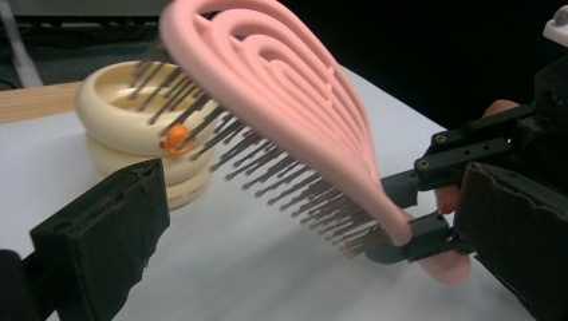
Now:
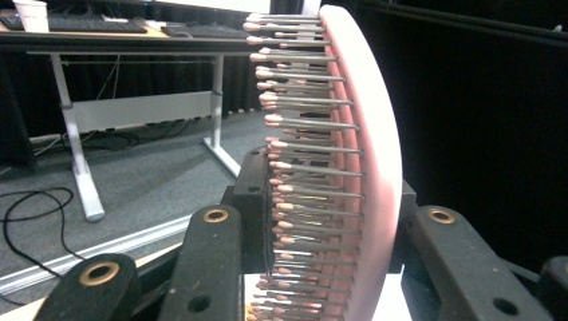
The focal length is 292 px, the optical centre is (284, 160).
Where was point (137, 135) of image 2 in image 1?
[90, 35]
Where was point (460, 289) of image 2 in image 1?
on the gripper
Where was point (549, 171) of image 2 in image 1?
[506, 73]
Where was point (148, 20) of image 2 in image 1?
out of view
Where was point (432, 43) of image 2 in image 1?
out of view
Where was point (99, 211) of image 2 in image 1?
hidden
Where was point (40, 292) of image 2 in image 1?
out of view
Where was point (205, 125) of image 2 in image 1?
hidden
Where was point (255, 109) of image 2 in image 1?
hidden
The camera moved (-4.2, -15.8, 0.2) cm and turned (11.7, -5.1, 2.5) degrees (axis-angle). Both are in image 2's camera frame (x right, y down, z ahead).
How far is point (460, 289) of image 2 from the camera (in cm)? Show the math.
Same point in image 1: it moves with the camera, so can't triangulate
Depth by eye ≈ 5.2 cm
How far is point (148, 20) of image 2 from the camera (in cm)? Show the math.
Same point in image 1: out of view, so can't triangulate
Depth by eye ≈ 137.5 cm
